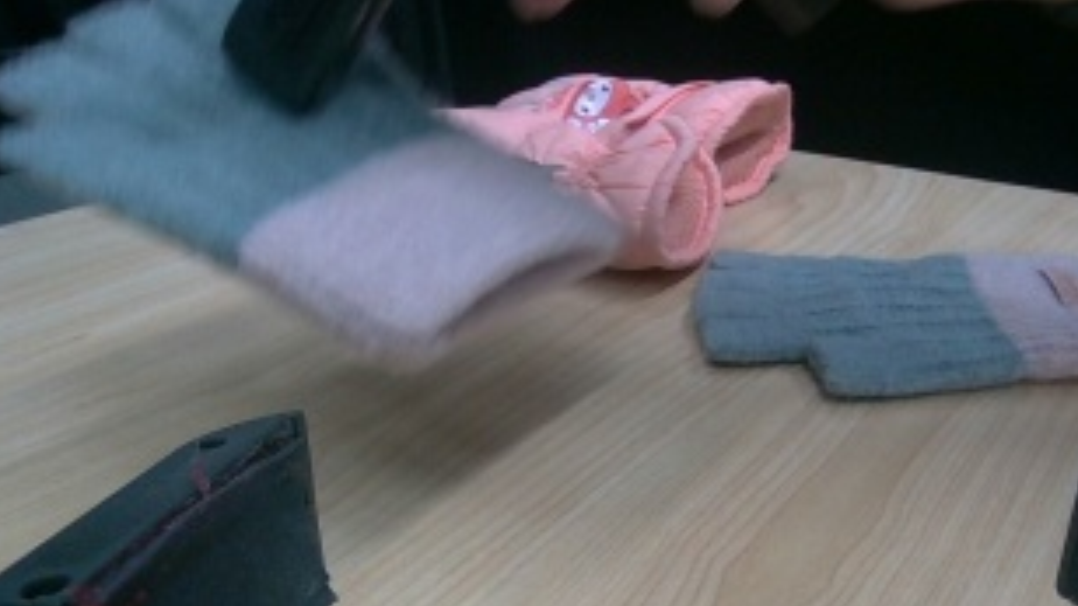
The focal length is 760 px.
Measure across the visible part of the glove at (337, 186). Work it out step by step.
Real span ≈ 15.0 cm
Edge pixels: (62, 43), (537, 290)
Span in the image = √((537 − 62)² + (290 − 43)²) = 535 px
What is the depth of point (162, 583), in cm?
6.5
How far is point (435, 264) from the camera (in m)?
0.178
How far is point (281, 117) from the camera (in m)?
0.192
